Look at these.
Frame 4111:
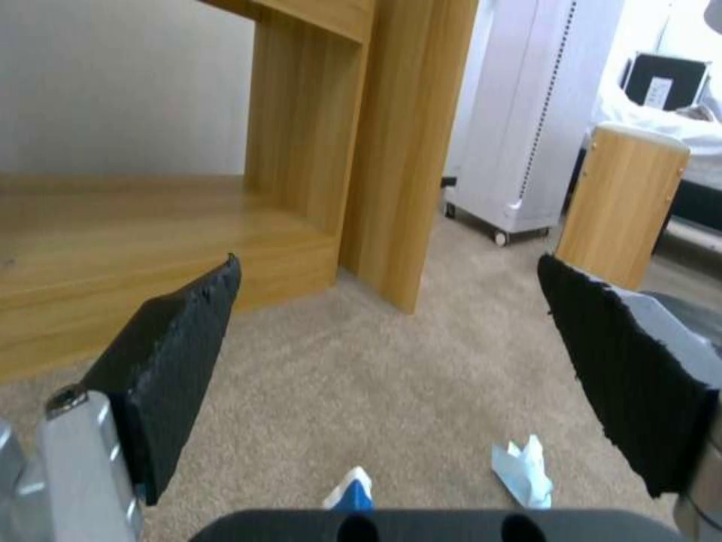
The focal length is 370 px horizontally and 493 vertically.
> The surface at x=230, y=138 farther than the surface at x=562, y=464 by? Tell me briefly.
507mm behind.
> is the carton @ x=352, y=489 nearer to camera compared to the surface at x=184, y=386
no
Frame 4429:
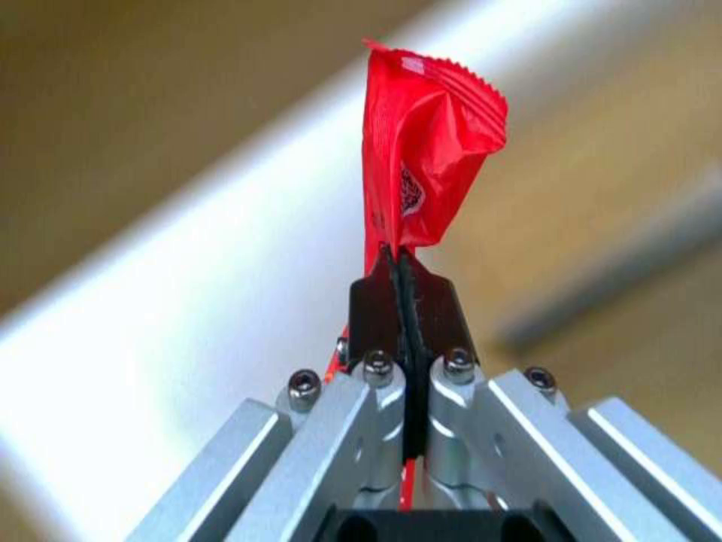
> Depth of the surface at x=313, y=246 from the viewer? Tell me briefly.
Roughly 429mm from the viewpoint.
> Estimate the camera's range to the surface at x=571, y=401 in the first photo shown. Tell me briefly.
690mm.
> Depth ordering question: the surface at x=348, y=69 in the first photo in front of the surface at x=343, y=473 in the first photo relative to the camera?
no
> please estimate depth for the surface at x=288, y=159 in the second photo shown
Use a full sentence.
The camera is 430mm from the surface at x=288, y=159 in the second photo shown.
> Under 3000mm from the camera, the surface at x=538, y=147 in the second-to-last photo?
yes
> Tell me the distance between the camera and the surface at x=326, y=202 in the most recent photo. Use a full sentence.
The camera is 428mm from the surface at x=326, y=202 in the most recent photo.
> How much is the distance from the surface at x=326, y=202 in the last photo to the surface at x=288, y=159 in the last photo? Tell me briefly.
Best guess: 60mm.
